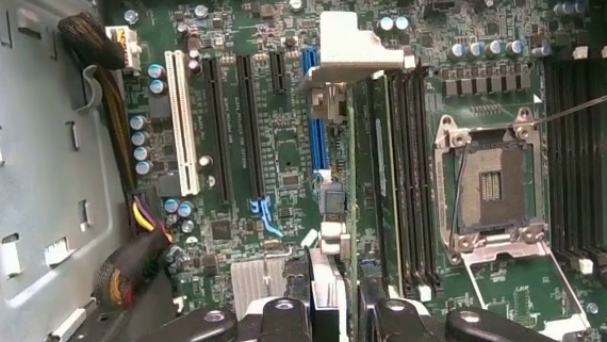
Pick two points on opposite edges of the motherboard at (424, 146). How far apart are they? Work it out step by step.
Real size ≈ 31.6 cm
Endpoints: (135, 158), (606, 140)
Size in pixels = √((606 − 135)² + (158 − 140)²) = 471 px
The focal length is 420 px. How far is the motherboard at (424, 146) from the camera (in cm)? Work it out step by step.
Depth = focal length × real size / size in pixels = 420 × 31.6 / 471 = 28.2 cm
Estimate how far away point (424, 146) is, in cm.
27.4
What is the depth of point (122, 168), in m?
0.252
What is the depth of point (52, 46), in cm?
18.8
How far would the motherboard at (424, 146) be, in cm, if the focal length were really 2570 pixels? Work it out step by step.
Depth = focal length × real size / size in pixels = 2570 × 31.6 / 471 = 172.4 cm
